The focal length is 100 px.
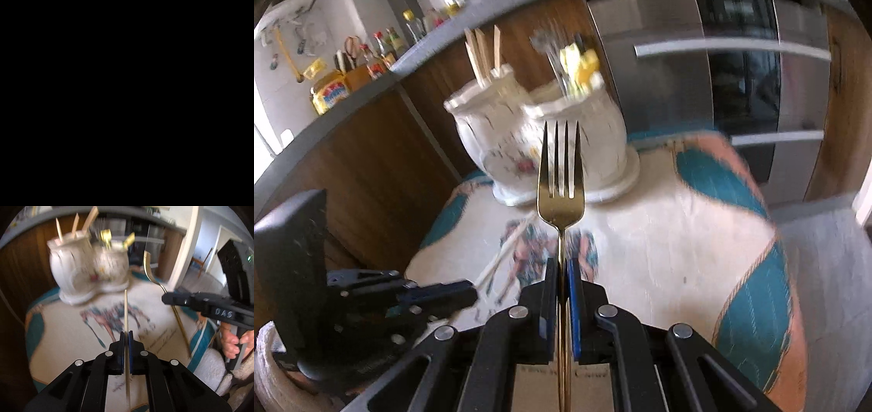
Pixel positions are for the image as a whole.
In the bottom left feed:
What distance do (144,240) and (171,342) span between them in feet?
1.83

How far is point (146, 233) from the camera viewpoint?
47.4 cm

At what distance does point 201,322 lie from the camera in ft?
0.68

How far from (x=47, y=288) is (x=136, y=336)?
1.411 feet

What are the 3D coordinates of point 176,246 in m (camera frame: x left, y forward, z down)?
(-0.530, 0.782, -0.685)

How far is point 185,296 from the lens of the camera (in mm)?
120

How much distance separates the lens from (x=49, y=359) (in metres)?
0.12

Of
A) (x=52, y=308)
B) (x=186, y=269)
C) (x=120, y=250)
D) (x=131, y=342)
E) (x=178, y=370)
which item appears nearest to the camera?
(x=178, y=370)

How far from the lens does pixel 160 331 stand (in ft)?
0.61

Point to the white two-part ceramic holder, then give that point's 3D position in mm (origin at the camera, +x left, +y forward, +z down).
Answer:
(89,275), at (71, 164, -65)

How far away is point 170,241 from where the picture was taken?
2.165ft

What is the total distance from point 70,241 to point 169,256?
100.2 cm

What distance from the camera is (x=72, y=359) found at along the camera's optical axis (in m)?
0.13

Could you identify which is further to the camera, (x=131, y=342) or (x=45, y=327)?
(x=45, y=327)

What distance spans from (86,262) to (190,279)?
82.17 inches

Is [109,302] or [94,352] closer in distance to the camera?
[94,352]

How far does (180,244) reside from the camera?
2.594ft

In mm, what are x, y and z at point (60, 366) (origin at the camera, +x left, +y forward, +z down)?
(113, 116, 96)

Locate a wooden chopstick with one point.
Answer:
(125, 310)
